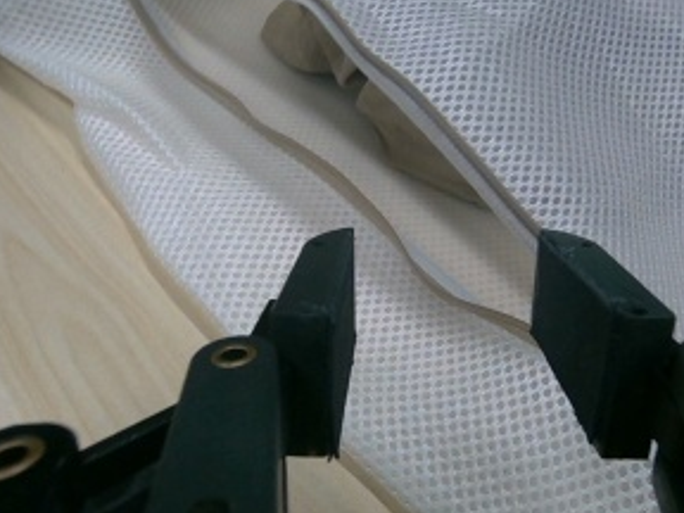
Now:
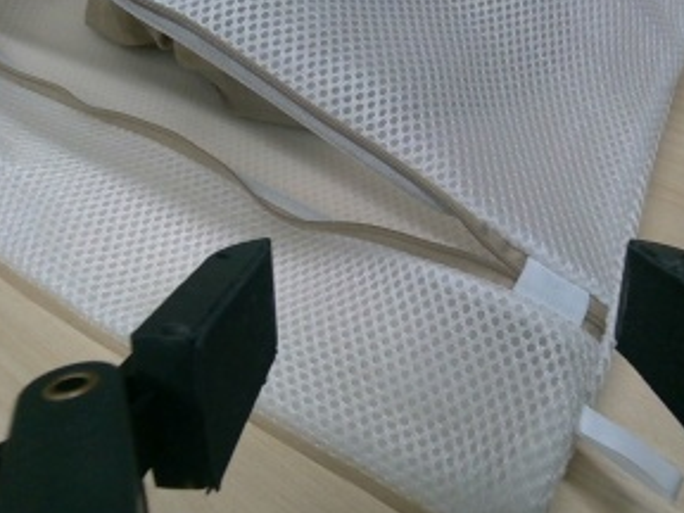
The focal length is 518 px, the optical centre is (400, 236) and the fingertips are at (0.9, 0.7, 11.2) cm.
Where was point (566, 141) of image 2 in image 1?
out of view
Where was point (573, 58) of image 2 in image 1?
out of view
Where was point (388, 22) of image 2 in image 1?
[588, 128]
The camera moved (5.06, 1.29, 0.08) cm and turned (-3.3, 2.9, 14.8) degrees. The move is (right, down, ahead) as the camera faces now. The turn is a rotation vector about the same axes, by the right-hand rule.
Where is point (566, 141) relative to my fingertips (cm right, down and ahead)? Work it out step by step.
Same point in image 1: out of view, so can't triangulate
Estimated depth: about 21.6 cm
Right of the camera = (x - centre x) * depth / focal length = (566 - 400) * 21.6 / 518 = 6.9 cm
Down from the camera = (y - centre y) * depth / focal length = (141 - 236) * 21.6 / 518 = -4.0 cm
From the fingertips = (right, down, depth) - fingertips = (6.9, -4.0, 21.6) - (0.9, 0.7, 11.2) = (6.0, -4.7, 10.4) cm
If I closed now, would that point be between the fingertips? no
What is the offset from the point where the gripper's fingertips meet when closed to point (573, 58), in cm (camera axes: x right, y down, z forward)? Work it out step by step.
Same point in image 1: out of view, so can't triangulate
Estimated depth: about 23.3 cm
Right of the camera = (x - centre x) * depth / focal length = (573 - 400) * 23.3 / 518 = 7.8 cm
Down from the camera = (y - centre y) * depth / focal length = (58 - 236) * 23.3 / 518 = -8.0 cm
From the fingertips = (right, down, depth) - fingertips = (7.8, -8.0, 23.3) - (0.9, 0.7, 11.2) = (6.9, -8.7, 12.1) cm
If I closed now, would that point be between the fingertips? no
